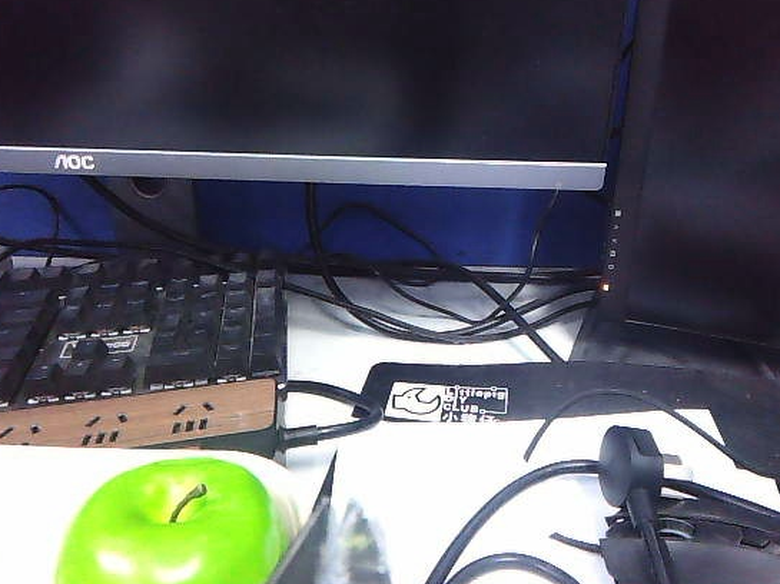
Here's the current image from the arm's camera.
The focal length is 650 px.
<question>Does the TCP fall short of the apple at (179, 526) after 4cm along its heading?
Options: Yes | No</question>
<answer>Yes</answer>
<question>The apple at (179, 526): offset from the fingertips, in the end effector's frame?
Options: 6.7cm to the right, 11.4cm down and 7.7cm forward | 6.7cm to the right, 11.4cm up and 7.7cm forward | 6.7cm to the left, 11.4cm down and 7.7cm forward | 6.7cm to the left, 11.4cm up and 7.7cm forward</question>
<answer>6.7cm to the left, 11.4cm down and 7.7cm forward</answer>
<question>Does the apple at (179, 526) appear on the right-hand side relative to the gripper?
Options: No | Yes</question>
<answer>No</answer>
